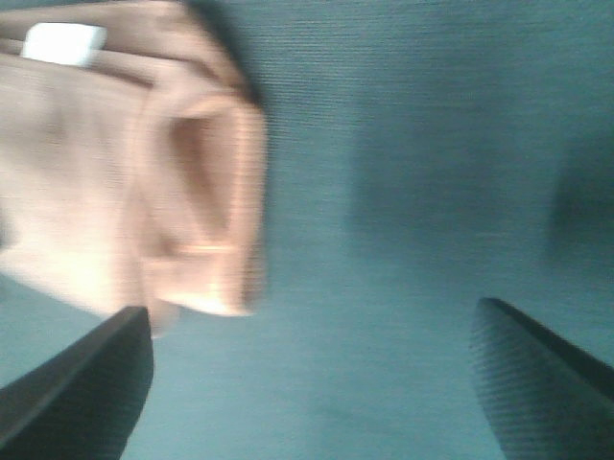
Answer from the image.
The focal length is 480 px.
**At what distance from the camera does the spot at (59, 391) appear? Answer in millimetres. Just the number.**
80

**From this vantage point, how far off is the spot at (536, 423)? Answer in millimetres. Just the number.**
92

**Tell me the distance between the camera and the spot at (548, 387). Answer in millimetres. Just the number.**
87

**How far is the spot at (47, 405) from where the picture was taken? Answer in millimetres. Just the number.**
76

**I want to know how far the spot at (548, 387) is from the spot at (587, 379). Answer in millimetres. Just the number.**
8

